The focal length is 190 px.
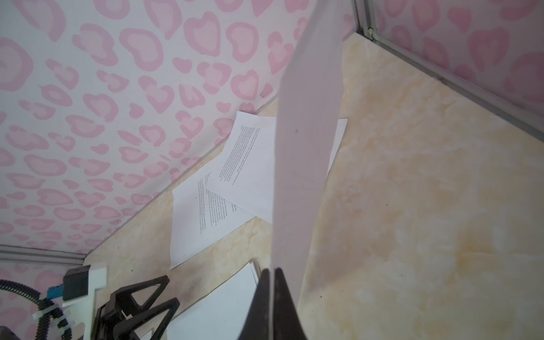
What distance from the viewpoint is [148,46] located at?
361 mm

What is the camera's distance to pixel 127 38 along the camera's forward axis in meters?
0.345

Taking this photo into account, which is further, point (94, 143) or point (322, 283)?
point (94, 143)

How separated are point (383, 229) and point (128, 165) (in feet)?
2.039

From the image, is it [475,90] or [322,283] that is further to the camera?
[475,90]

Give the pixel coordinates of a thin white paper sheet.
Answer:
[306,118]

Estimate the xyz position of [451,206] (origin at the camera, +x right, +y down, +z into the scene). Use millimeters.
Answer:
(209, 38, 219)

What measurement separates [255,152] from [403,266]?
0.318m

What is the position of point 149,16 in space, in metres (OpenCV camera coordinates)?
(-0.211, -0.254, 0.333)

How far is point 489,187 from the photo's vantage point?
0.686ft

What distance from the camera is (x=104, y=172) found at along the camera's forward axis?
1.733 feet

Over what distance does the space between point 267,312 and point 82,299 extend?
1.093ft

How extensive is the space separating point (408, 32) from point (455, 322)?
424 millimetres

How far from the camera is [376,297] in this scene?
0.728ft

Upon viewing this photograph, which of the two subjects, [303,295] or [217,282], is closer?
[303,295]

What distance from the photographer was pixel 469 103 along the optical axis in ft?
0.820

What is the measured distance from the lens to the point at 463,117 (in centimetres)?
24.7

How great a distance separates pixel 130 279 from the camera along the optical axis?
49.7 cm
